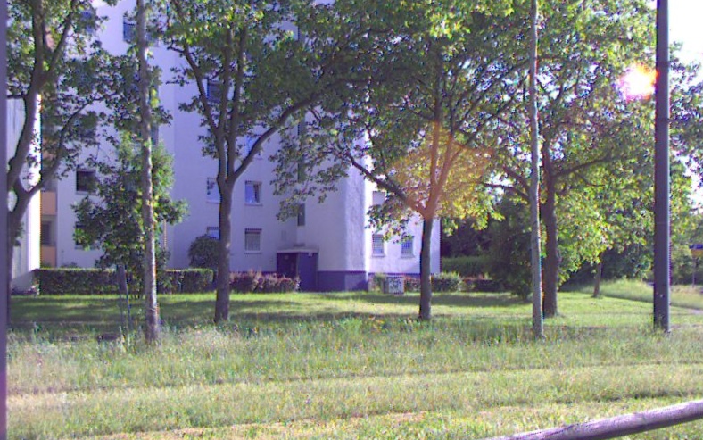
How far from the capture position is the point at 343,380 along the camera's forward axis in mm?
9883

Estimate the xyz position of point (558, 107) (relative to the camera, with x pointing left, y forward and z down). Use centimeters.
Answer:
(-712, 3143, -370)

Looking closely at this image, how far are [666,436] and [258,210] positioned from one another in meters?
46.2

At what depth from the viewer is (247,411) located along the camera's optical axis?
834cm

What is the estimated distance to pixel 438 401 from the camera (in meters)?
9.46

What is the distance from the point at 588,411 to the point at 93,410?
4.75 metres

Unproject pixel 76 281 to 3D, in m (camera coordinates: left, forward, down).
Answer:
(12.97, 40.28, 2.77)

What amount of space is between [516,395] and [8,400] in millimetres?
5439

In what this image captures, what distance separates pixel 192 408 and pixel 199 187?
43.0 m

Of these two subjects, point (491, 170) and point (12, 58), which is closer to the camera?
point (12, 58)

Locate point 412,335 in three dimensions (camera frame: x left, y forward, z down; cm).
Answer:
(-118, 1755, 222)

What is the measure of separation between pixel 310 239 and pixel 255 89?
23.9 meters

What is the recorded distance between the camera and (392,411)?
8.56 meters

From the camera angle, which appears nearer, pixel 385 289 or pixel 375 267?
pixel 385 289

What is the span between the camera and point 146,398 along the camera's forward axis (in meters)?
8.62

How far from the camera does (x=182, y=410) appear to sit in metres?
8.13

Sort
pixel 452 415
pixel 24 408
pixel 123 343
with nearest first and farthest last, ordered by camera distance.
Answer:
pixel 24 408, pixel 452 415, pixel 123 343

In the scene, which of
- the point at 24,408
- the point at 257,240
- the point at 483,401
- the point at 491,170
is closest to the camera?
the point at 24,408

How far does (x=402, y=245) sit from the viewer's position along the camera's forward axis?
200 ft

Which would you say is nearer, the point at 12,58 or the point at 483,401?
the point at 483,401

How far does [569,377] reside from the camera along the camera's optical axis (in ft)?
37.4

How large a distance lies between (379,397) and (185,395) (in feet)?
6.74

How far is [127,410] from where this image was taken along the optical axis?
316 inches
